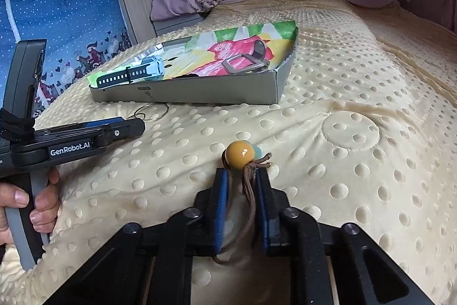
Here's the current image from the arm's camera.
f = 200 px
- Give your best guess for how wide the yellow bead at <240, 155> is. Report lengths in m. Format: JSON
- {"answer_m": 0.019}
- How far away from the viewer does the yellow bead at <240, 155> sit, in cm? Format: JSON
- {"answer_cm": 11.8}
